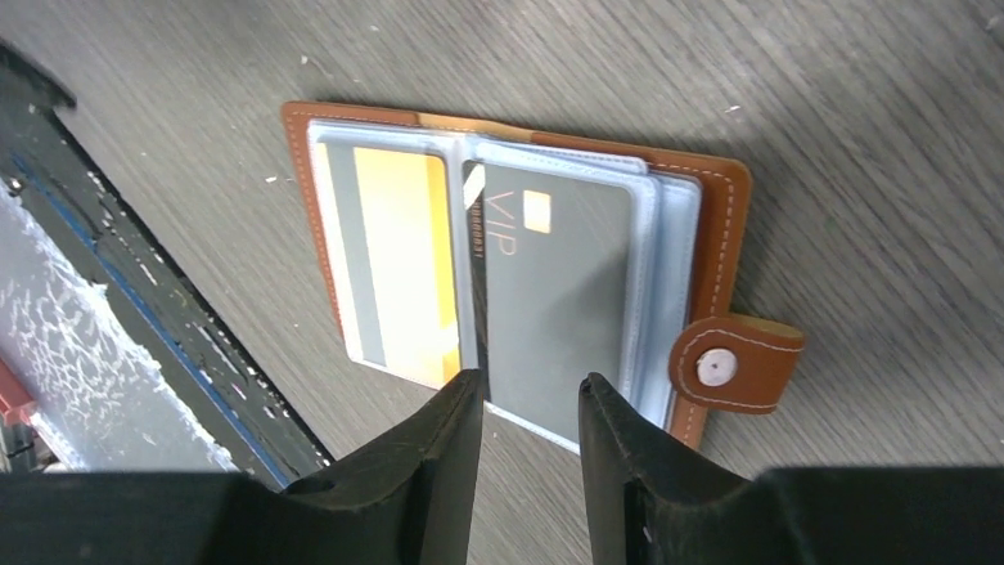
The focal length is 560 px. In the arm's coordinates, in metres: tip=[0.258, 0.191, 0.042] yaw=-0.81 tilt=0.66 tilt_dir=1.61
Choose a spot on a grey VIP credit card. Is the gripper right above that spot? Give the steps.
Grey VIP credit card: pixel (566, 283)
Where the gripper would land: (561, 351)
Offset right in the image ≈ 0.000 m
Offset up in the image ≈ 0.022 m
Image right, in the arm's axes = (cos(yaw), sin(yaw)) = (cos(-0.81), sin(-0.81)) = (0.689, -0.724)
Image up, in the arm's axes = (-sin(yaw), cos(yaw)) = (0.724, 0.689)
Move = offset right * image right + offset up * image up = 0.000 * (0.689, -0.724) + 0.022 * (0.724, 0.689) = (0.016, 0.015) m
Goal = tip + move = (0.258, 0.191) + (0.016, 0.015) = (0.274, 0.206) m
Distance to move = sqrt(0.016^2 + 0.015^2) = 0.022 m
Lined up (within 0.02 m)? 0.022 >= 0.02, so no
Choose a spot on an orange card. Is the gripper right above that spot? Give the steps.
Orange card: pixel (399, 258)
Where the gripper would land: (561, 351)
Offset right in the image ≈ -0.065 m
Offset up in the image ≈ 0.015 m
Image right, in the arm's axes = (cos(yaw), sin(yaw)) = (cos(-0.81), sin(-0.81)) = (0.689, -0.724)
Image up, in the arm's axes = (-sin(yaw), cos(yaw)) = (0.724, 0.689)
Move = offset right * image right + offset up * image up = -0.065 * (0.689, -0.724) + 0.015 * (0.724, 0.689) = (-0.034, 0.057) m
Goal = tip + move = (0.258, 0.191) + (-0.034, 0.057) = (0.224, 0.248) m
Distance to move = sqrt((-0.034)^2 + 0.057^2) = 0.066 m
Lined up (within 0.02 m)? 0.066 >= 0.02, so no
